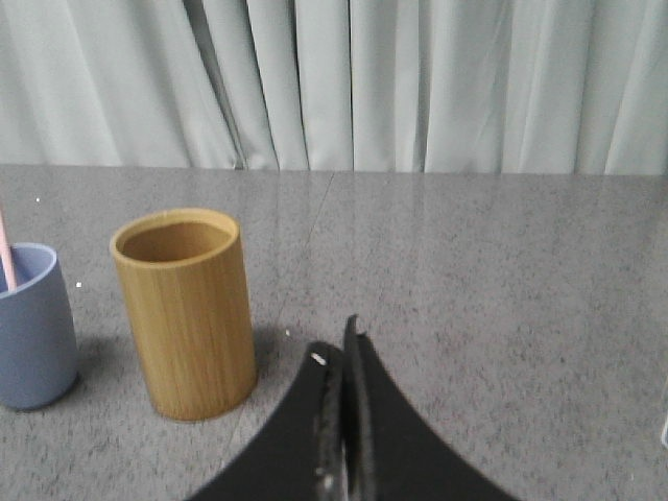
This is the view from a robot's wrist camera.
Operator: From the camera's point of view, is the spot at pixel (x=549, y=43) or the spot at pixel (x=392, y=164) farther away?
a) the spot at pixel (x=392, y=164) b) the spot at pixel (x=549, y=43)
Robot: a
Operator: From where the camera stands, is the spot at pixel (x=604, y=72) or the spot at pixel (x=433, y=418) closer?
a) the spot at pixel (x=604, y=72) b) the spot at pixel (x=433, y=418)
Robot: b
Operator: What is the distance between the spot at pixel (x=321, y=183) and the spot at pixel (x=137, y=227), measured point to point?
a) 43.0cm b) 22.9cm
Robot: a
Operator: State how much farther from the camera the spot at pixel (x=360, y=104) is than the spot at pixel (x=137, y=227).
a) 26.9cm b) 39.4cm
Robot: b
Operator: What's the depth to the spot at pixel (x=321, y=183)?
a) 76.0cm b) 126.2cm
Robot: a
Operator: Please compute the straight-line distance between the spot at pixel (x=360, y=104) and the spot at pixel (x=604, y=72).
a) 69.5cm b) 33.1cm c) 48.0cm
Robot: b
